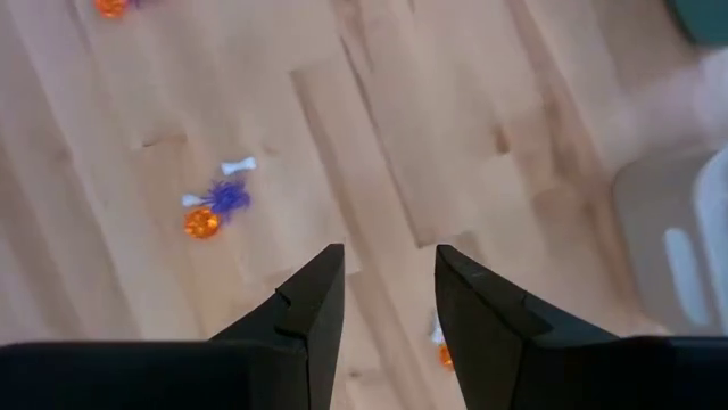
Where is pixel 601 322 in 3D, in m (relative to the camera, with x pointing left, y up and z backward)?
(-0.179, -0.089, -0.271)

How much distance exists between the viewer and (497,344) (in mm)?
69

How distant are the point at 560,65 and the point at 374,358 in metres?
0.252

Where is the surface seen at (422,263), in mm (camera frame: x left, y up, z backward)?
(-46, -45, -273)

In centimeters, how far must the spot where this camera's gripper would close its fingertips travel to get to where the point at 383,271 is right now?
16.8

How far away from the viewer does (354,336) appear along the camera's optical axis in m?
0.278

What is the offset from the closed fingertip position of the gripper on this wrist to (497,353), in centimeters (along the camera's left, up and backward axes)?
(-1.5, -1.0, 4.0)

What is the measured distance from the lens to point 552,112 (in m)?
0.262

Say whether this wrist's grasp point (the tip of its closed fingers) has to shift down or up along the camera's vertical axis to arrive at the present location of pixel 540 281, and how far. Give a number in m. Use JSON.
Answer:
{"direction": "down", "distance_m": 0.040}

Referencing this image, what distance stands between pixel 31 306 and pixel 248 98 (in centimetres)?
23.5

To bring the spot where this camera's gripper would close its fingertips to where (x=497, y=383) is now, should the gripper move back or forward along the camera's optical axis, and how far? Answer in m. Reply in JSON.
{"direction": "back", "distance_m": 0.040}

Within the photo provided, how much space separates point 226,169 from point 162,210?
59 mm

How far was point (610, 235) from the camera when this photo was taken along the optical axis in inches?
10.49

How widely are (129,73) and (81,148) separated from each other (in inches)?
2.66

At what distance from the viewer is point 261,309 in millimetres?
65

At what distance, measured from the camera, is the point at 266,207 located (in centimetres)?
27.4

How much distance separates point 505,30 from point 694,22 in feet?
0.389

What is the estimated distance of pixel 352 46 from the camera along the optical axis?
0.265 m

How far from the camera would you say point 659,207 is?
21.5cm

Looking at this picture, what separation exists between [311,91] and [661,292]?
26.9cm

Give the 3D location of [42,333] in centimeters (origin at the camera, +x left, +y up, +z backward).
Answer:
(24.8, -10.2, -28.5)

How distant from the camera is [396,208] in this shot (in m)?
0.271
